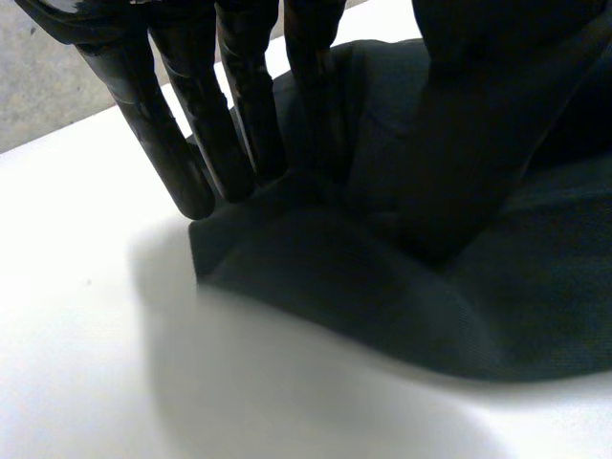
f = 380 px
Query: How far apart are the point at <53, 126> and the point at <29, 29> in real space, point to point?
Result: approximately 10.3 centimeters
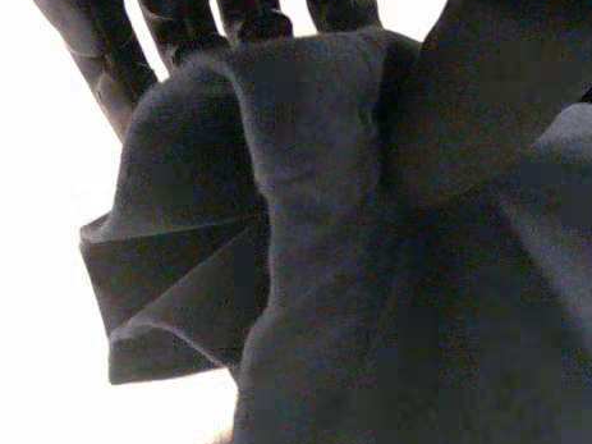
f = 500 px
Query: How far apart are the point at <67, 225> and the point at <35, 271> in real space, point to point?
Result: approximately 6.6 centimeters
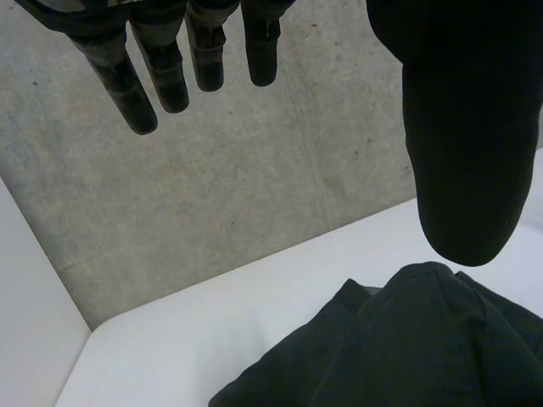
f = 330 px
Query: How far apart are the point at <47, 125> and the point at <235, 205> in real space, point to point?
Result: approximately 37.7 centimeters
